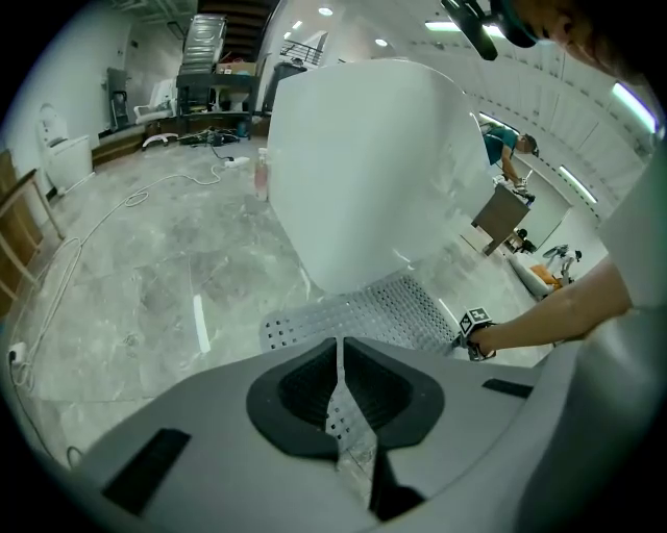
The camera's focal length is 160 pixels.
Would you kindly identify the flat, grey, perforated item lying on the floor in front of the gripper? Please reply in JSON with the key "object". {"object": "mat"}
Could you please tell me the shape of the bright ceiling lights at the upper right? Long, straight strips
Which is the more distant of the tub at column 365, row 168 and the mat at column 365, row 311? The mat
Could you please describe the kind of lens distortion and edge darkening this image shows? The image has a strong wide-angle fisheye distortion, with black, darkened corners.
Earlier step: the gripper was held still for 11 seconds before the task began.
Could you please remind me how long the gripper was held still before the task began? 11 seconds
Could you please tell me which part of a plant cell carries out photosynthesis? The chloroplast
